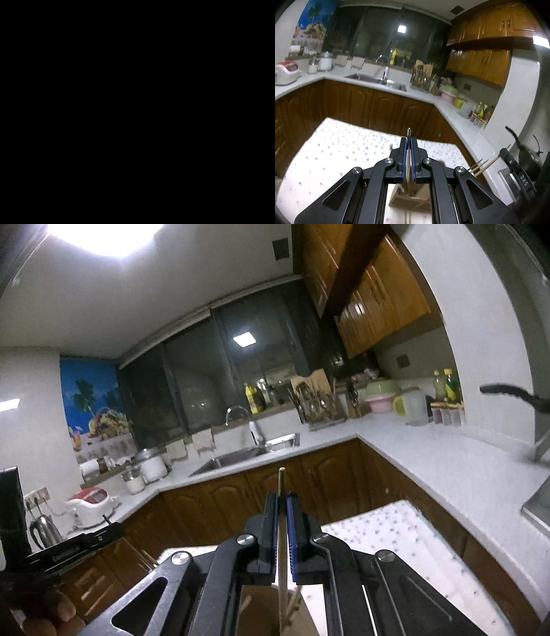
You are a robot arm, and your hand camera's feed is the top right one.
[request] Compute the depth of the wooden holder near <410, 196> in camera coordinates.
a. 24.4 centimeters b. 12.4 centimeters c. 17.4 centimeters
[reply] c
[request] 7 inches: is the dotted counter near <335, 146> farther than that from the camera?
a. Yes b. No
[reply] a
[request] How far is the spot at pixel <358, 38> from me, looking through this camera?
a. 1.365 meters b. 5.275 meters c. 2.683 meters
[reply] a
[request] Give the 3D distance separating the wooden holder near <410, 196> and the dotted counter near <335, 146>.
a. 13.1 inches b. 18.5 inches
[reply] a
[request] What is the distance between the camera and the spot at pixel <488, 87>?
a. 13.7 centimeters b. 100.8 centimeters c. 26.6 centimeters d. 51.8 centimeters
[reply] b
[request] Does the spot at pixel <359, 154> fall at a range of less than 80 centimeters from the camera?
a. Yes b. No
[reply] a
